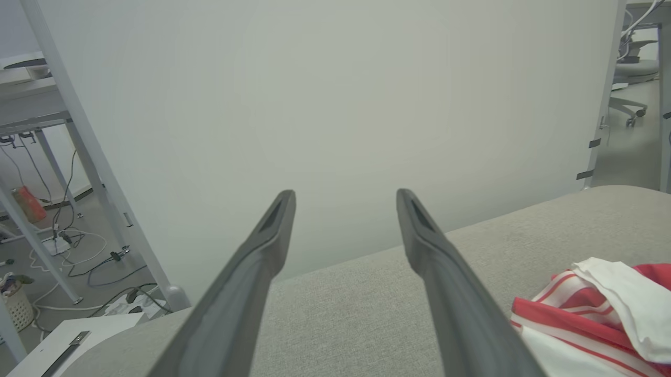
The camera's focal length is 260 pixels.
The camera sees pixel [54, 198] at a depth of 187.2 centimetres.
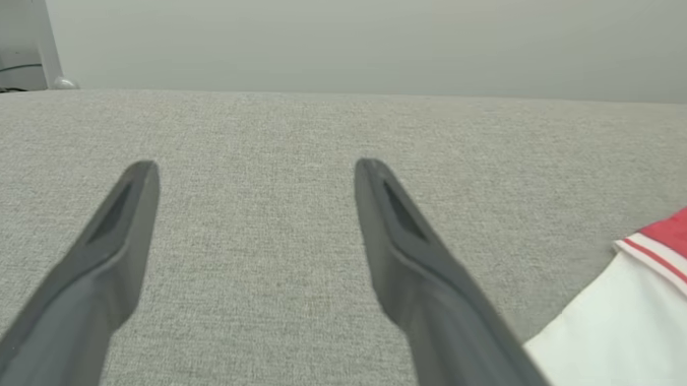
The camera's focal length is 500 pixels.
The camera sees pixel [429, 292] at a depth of 7.9 centimetres.
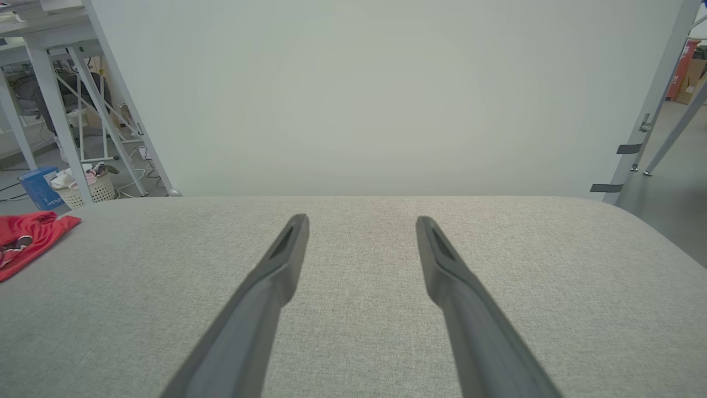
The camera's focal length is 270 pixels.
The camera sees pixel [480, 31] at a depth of 47.6 centimetres.
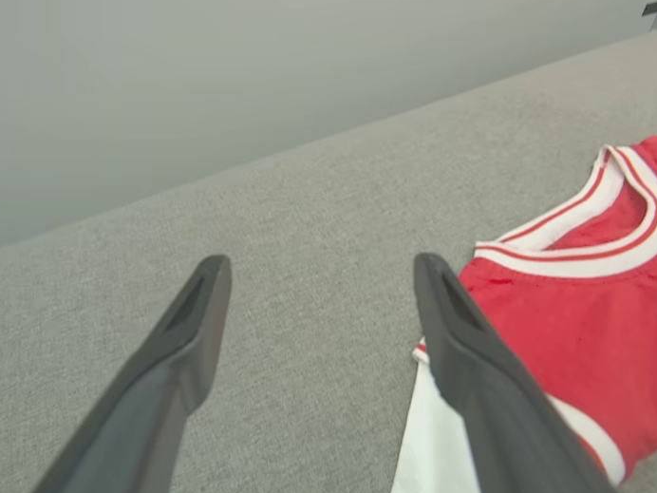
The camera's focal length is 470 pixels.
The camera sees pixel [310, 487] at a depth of 21.3 centimetres.
